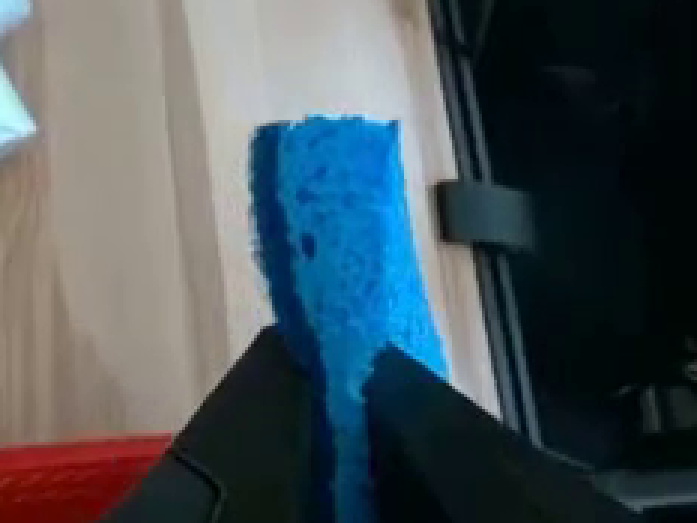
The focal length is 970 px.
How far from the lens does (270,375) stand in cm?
9.2

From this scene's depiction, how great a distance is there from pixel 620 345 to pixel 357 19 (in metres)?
0.501

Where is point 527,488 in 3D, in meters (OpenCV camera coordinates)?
(0.012, 0.016, 0.071)

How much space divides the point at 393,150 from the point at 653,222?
0.761 metres

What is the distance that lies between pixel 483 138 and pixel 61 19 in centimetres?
20.1

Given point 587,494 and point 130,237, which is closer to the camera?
point 587,494

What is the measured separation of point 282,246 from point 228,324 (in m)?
0.221

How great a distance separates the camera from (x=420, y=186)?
1.298ft

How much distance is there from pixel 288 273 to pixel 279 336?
11mm

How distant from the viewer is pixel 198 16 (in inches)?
13.37

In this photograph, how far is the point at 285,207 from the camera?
0.319 feet

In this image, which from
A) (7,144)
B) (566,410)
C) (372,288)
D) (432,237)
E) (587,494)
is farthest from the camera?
(566,410)

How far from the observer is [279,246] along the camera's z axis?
0.317ft

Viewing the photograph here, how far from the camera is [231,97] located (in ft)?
1.116

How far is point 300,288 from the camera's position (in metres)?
0.095

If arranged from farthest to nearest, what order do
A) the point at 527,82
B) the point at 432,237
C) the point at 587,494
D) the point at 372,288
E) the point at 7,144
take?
the point at 527,82 → the point at 432,237 → the point at 7,144 → the point at 372,288 → the point at 587,494

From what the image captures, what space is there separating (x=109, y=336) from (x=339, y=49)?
162 millimetres

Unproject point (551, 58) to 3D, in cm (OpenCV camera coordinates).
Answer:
(15.6, -15.9, 76.8)

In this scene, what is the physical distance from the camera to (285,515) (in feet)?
0.214

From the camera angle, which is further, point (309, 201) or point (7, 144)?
point (7, 144)

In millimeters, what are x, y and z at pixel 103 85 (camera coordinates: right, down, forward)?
(-79, -57, 304)

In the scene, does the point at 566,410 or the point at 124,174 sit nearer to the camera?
the point at 124,174

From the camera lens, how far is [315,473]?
0.251ft
